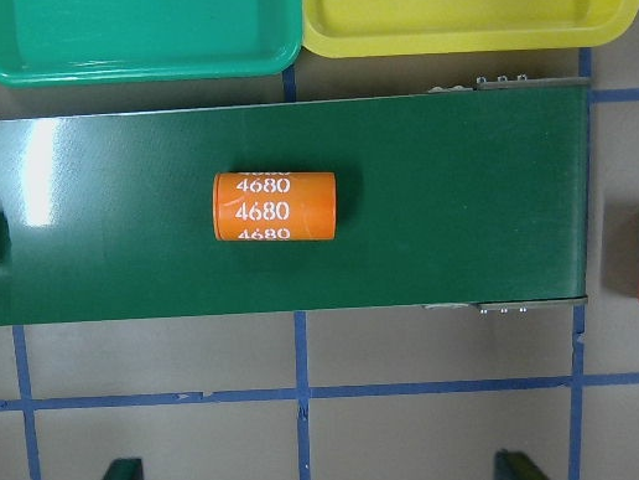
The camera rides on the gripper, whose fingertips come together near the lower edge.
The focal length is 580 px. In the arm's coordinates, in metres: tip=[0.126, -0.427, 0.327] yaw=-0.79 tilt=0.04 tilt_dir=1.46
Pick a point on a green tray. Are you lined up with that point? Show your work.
Green tray: pixel (461, 186)
Spot straight below the gripper: (299, 311)
Gap right in the image ≈ 0.117 m
Gap up in the image ≈ 0.088 m
Image right, in the arm's axes = (cos(yaw), sin(yaw)) = (cos(-0.79), sin(-0.79)) = (0.704, -0.710)
Image up, in the arm's axes = (-sin(yaw), cos(yaw)) = (0.710, 0.704)
Move = gap right × image right + gap up × image up = 0.117 × (0.704, -0.710) + 0.088 × (0.710, 0.704) = (0.145, -0.021) m
Target = tip + move = (0.126, -0.427) + (0.145, -0.021) = (0.271, -0.448) m
Length of the move = √(0.145² + (-0.021)²) = 0.147 m
Lined up (within 0.02 m)? 0.147 ≥ 0.02, so no
